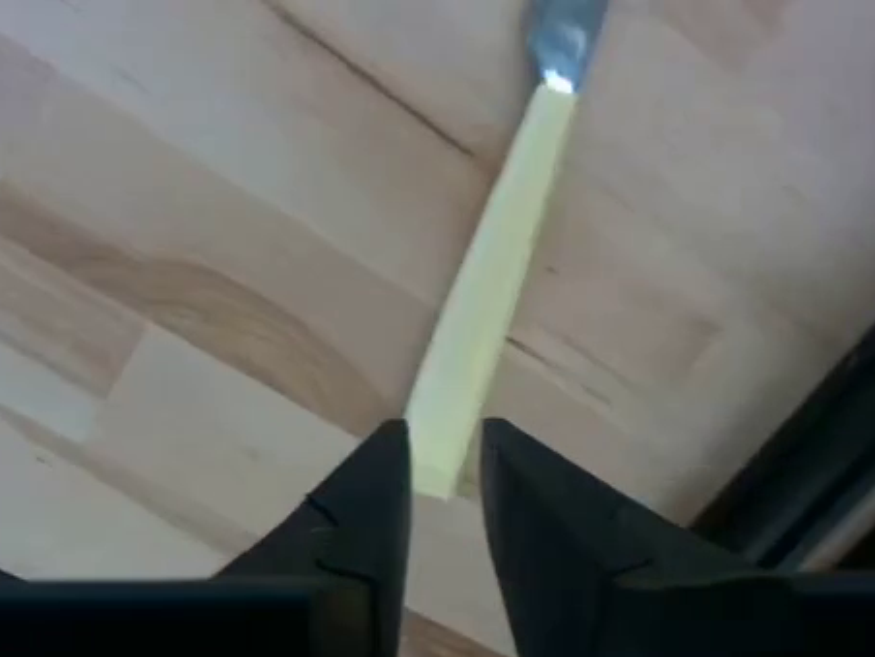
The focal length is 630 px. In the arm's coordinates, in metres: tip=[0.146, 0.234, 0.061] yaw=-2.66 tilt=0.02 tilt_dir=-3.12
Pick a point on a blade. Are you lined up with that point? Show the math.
Blade: at (568, 39)
Where the gripper would land: (431, 329)
Gap right in the image ≈ 0.030 m
Gap up in the image ≈ 0.071 m
Image right, in the arm's axes = (cos(yaw), sin(yaw)) = (cos(-2.66), sin(-2.66)) = (-0.886, -0.463)
Image up, in the arm's axes = (-sin(yaw), cos(yaw)) = (0.463, -0.886)
Move = gap right × image right + gap up × image up = 0.030 × (-0.886, -0.463) + 0.071 × (0.463, -0.886) = (0.006, -0.077) m
Target = tip + move = (0.146, 0.234) + (0.006, -0.077) = (0.152, 0.157) m
Distance to move = √(0.006² + (-0.077)²) = 0.077 m
Lined up (within 0.02 m)? 0.077 ≥ 0.02, so no
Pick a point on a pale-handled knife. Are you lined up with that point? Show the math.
Pale-handled knife: at (498, 252)
Where the gripper would land: (431, 329)
Gap right in the image ≈ 0.016 m
Gap up in the image ≈ 0.021 m
Image right, in the arm's axes = (cos(yaw), sin(yaw)) = (cos(-2.66), sin(-2.66)) = (-0.886, -0.463)
Image up, in the arm's axes = (-sin(yaw), cos(yaw)) = (0.463, -0.886)
Move = gap right × image right + gap up × image up = 0.016 × (-0.886, -0.463) + 0.021 × (0.463, -0.886) = (-0.004, -0.026) m
Target = tip + move = (0.146, 0.234) + (-0.004, -0.026) = (0.142, 0.208) m
Distance to move = √((-0.004)² + (-0.026)²) = 0.026 m
Lined up (within 0.02 m)? 0.026 ≥ 0.02, so no
